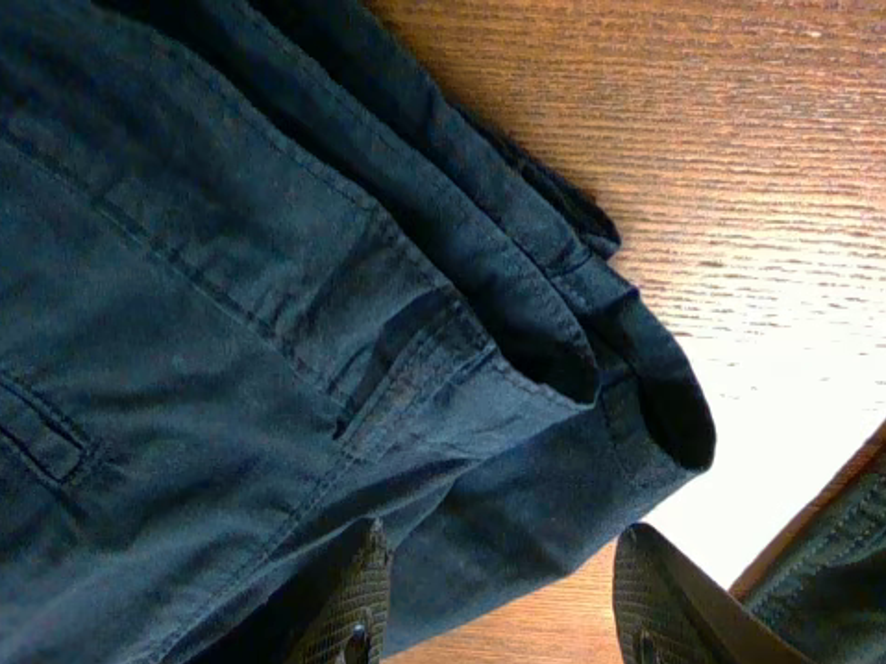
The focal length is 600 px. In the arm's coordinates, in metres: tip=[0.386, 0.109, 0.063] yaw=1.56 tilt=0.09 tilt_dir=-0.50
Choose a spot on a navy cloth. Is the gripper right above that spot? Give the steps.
Navy cloth: at (285, 330)
Going straight down, the gripper lands at: (510, 359)
Error right in the picture: about -0.054 m
Error up in the picture: about 0.006 m
Picture right, in the arm's axes = (cos(yaw), sin(yaw)) = (cos(1.56), sin(1.56)) = (0.011, 1.000)
Picture up, in the arm's axes = (-sin(yaw), cos(yaw)) = (-1.000, 0.011)
Move = error right * picture right + error up * picture up = -0.054 * (0.011, 1.000) + 0.006 * (-1.000, 0.011) = (-0.007, -0.054) m
Goal = tip + move = (0.386, 0.109) + (-0.007, -0.054) = (0.379, 0.055) m
Length of the move = sqrt((-0.007)^2 + (-0.054)^2) = 0.054 m
Lined up (within 0.02 m)? 0.054 >= 0.02, so no
